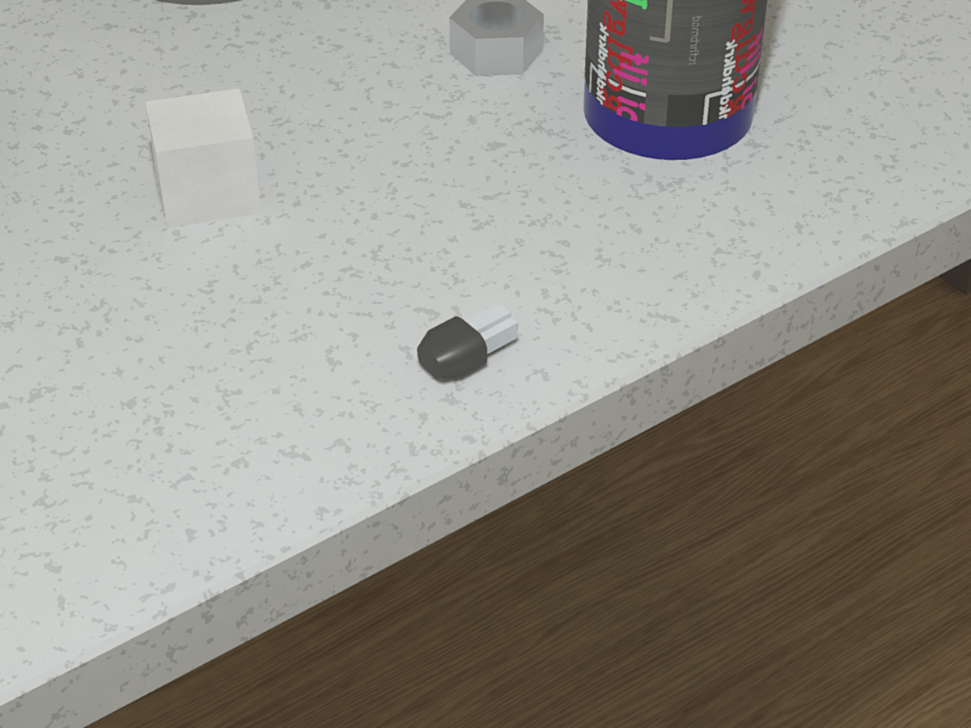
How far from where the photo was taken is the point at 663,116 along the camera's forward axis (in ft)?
2.180

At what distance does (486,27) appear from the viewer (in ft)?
2.407

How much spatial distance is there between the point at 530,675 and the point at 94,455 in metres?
1.066

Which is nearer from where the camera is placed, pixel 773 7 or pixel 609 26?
pixel 609 26

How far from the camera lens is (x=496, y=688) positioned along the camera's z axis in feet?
5.189

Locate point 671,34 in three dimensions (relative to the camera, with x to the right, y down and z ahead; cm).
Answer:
(6.5, -11.5, 64.1)

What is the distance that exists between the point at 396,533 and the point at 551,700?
1.041 meters

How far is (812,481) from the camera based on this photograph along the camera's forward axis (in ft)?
5.782

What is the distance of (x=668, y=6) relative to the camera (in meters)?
0.634

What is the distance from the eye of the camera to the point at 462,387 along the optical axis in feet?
1.929

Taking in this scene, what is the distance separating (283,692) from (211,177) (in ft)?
3.296

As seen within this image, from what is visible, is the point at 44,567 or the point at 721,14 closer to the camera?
the point at 44,567

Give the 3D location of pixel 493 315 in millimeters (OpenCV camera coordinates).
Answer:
(2, -16, 595)

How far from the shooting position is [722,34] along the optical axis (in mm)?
644

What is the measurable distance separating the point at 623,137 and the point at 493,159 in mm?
49

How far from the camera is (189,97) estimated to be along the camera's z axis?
2.133ft

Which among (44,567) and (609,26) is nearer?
(44,567)
